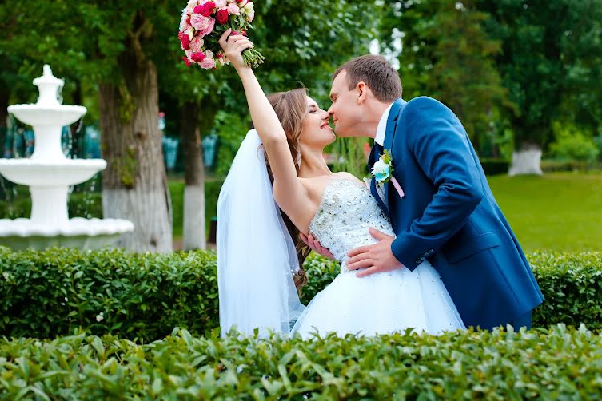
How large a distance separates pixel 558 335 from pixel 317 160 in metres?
1.67

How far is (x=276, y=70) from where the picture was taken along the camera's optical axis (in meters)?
12.8

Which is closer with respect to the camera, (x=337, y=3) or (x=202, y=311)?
(x=202, y=311)

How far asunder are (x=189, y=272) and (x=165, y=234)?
6997 millimetres

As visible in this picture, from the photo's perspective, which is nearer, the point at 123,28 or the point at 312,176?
the point at 312,176

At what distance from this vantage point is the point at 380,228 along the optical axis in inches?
155

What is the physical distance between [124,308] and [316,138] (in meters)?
2.33

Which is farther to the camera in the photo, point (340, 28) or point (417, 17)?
point (417, 17)

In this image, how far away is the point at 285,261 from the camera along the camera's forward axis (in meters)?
4.19

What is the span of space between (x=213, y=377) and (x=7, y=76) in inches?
776

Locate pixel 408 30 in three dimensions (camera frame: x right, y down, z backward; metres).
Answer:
(4.25, -6.74, -29.99)

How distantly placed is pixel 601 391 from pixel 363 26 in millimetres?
12073

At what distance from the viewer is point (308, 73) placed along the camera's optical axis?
13.3 m

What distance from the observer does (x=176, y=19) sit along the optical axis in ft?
35.2

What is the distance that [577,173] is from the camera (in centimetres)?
3619

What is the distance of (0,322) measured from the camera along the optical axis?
5.74 m

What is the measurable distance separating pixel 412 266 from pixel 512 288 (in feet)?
1.58

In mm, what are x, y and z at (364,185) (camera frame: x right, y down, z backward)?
(343, -80, -4118)

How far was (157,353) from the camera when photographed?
9.65ft

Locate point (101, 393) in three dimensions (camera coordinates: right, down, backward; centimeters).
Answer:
(-69, 67, -268)

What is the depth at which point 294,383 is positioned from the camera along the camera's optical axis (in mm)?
2748

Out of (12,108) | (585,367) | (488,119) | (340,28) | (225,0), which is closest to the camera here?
(585,367)

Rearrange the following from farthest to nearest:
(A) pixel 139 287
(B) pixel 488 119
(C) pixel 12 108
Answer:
(B) pixel 488 119
(C) pixel 12 108
(A) pixel 139 287
